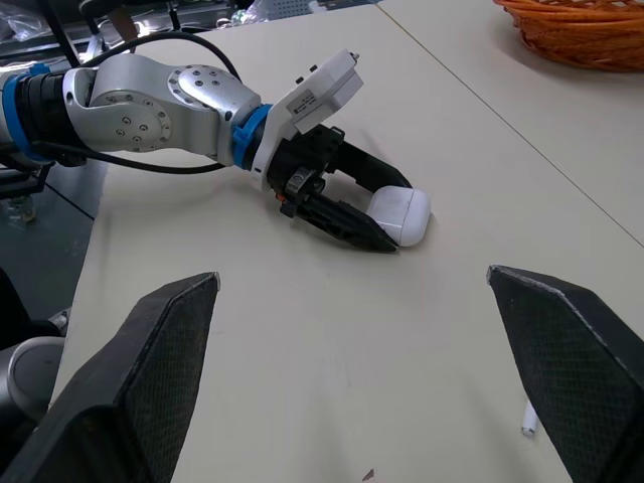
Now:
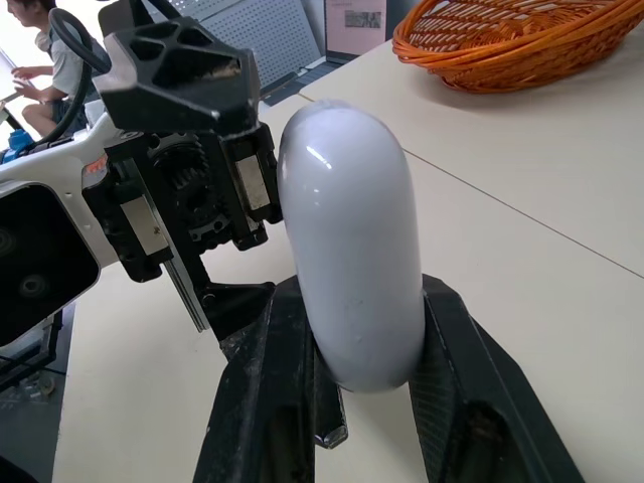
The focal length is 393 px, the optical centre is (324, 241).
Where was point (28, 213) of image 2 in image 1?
out of view
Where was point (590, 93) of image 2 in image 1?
out of view
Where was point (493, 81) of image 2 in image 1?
[572, 51]
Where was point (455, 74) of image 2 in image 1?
[539, 32]
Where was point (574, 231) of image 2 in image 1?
[591, 196]
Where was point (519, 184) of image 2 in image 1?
[559, 146]
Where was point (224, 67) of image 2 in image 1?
moved
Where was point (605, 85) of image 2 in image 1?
out of view
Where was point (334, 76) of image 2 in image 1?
out of view
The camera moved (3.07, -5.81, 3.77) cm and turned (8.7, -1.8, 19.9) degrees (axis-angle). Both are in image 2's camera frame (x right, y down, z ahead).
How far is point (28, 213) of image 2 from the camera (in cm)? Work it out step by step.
Match in image 1: out of view, so can't triangulate
Depth ≈ 13.1 cm
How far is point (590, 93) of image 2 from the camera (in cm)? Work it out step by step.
Match in image 1: out of view, so can't triangulate
Depth ≈ 39.9 cm
